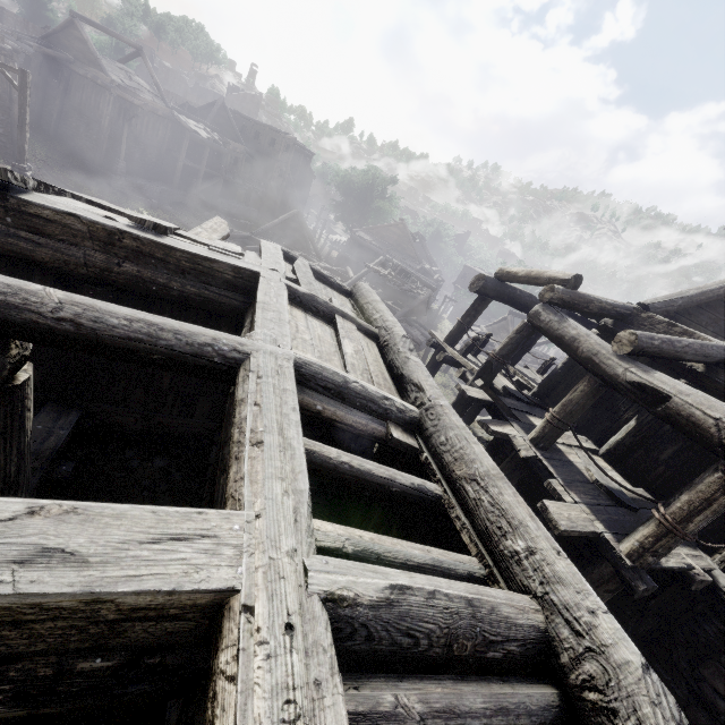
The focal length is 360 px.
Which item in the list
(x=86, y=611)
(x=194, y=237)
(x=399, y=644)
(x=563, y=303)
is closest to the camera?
(x=86, y=611)

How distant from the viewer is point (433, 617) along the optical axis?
1923 mm

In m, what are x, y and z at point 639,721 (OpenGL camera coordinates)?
(1.47, -1.91, -1.93)

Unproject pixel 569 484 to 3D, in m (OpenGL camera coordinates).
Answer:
(3.54, -2.08, -6.20)

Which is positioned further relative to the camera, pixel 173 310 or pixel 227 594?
pixel 173 310

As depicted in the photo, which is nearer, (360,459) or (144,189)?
(360,459)

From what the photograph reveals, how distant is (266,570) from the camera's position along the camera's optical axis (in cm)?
160

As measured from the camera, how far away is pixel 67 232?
4496mm

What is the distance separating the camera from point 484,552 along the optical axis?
294 centimetres

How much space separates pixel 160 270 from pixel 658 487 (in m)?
9.30

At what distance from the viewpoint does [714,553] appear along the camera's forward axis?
5.88 m

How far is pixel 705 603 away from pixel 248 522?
25.9ft

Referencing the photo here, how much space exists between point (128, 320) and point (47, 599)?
2.11 m

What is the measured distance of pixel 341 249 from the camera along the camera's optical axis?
4284 cm

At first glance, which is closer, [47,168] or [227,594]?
[227,594]

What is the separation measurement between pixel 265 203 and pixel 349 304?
141 feet

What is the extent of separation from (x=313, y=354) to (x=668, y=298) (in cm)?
905

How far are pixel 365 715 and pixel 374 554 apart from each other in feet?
2.80

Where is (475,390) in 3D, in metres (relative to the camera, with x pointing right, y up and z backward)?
(2.55, -0.63, -8.19)

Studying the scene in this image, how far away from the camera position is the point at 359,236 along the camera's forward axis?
44.3 meters

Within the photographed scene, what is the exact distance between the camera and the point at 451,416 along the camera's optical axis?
407 cm

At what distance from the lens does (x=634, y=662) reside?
2.12 m

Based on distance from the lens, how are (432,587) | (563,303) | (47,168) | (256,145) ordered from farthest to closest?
(256,145), (47,168), (563,303), (432,587)
